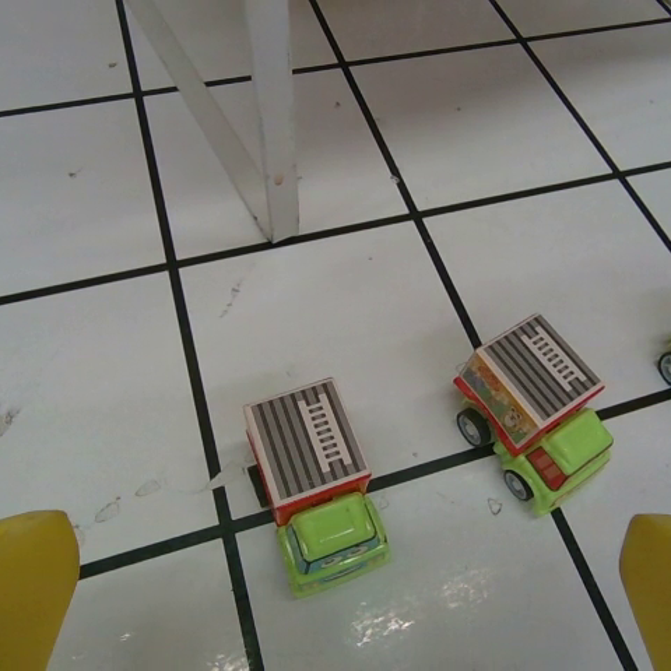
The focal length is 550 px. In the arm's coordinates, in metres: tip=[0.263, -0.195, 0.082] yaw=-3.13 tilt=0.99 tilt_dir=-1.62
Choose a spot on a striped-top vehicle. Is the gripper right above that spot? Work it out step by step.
Striped-top vehicle: at (526, 385)
Spot straight below the gripper: (327, 582)
Offset right in the picture ~ 0.054 m
Offset up in the picture ~ 0.049 m
Picture right, in the arm's axes = (cos(yaw), sin(yaw)) = (cos(-3.13), sin(-3.13)) = (-1.000, -0.012)
Picture up, in the arm's axes = (-sin(yaw), cos(yaw)) = (0.012, -1.000)
Move = offset right * picture right + offset up * picture up = 0.054 * (-1.000, -0.012) + 0.049 * (0.012, -1.000) = (-0.053, -0.050) m
Target = tip + move = (0.263, -0.195) + (-0.053, -0.050) = (0.210, -0.245) m
Length of the move = sqrt((-0.053)**2 + (-0.050)**2) = 0.073 m
Lined up (within 0.02 m)? 0.073 >= 0.02, so no
